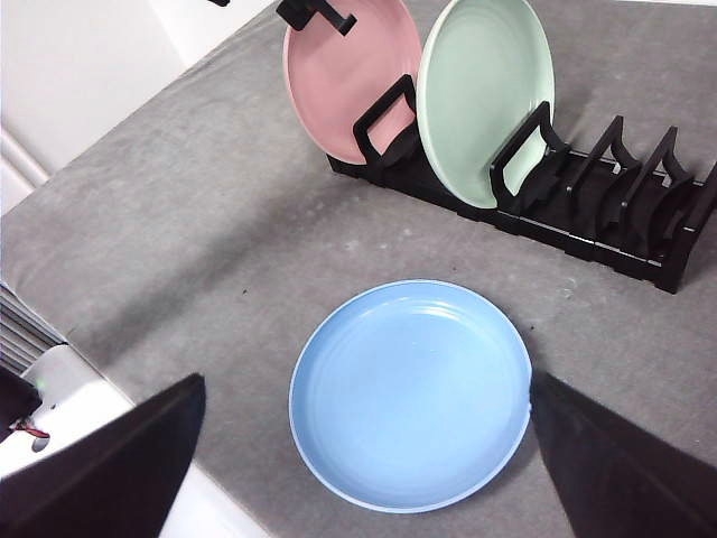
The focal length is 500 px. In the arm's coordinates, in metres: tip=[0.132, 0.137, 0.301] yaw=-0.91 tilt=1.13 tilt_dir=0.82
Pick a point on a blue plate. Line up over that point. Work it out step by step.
Blue plate: pixel (409, 392)
Going straight down, the gripper lands: below the picture
Error right in the picture ≈ -0.050 m
Error up in the picture ≈ 0.145 m
Picture right, in the arm's axes = (cos(yaw), sin(yaw)) = (cos(-0.91), sin(-0.91)) = (0.614, -0.790)
Picture up, in the arm's axes = (-sin(yaw), cos(yaw)) = (0.790, 0.614)
Move = error right × picture right + error up × picture up = -0.050 × (0.614, -0.790) + 0.145 × (0.790, 0.614) = (0.084, 0.129) m
Goal = tip + move = (0.132, 0.137) + (0.084, 0.129) = (0.216, 0.266) m
Length of the move = √(0.084² + 0.129²) = 0.154 m
Lined up already (within 0.02 m)? 0.154 ≥ 0.02, so no
